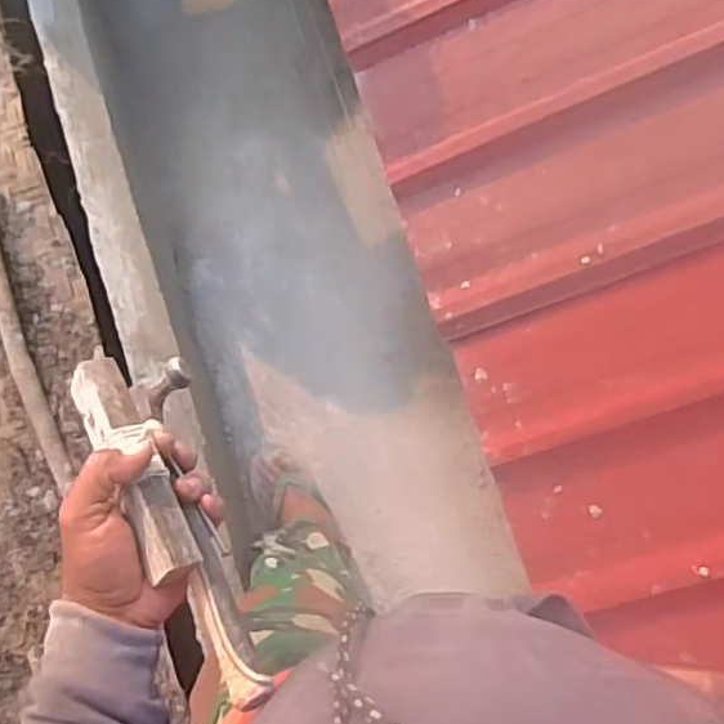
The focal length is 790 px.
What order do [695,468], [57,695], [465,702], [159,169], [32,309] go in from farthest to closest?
[32,309]
[159,169]
[695,468]
[57,695]
[465,702]

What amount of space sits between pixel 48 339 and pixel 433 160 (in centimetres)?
118.1

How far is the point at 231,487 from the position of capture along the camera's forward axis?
1.492 meters

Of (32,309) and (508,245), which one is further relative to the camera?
(32,309)

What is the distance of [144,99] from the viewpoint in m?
1.661

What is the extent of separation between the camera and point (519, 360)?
4.221 feet

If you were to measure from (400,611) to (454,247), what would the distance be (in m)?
0.953

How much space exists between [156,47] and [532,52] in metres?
0.793

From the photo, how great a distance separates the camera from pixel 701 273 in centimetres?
131.8

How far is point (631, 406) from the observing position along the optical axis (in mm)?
1264

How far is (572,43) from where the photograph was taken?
1.370 meters

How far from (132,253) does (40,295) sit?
84.8 cm

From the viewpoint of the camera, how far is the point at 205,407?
4.983 feet

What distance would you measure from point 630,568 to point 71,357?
1465 millimetres

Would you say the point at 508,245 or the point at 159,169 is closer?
the point at 508,245

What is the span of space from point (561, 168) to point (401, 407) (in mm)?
526

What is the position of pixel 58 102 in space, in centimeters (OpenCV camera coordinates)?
(-53.5, -45.3, 140.7)

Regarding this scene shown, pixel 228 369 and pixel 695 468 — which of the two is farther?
pixel 228 369

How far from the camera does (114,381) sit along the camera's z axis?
554mm

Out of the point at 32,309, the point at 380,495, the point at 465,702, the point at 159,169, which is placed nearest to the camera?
the point at 465,702

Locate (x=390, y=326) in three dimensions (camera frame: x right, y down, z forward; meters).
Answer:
(0.058, -0.069, 1.645)

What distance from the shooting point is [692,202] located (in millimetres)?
1304

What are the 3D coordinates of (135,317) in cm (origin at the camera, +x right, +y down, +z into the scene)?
(-37.8, -7.2, 130.9)
